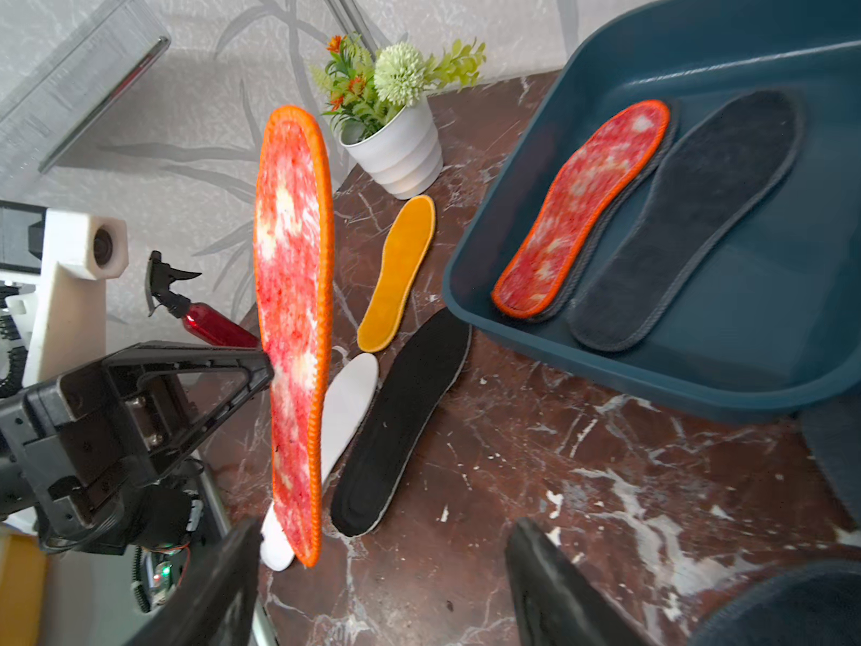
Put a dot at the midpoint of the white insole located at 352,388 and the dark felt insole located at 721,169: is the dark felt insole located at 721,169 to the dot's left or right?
right
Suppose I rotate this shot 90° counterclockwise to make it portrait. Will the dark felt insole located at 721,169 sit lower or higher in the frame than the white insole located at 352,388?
higher
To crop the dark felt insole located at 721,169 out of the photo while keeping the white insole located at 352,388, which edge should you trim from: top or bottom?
top
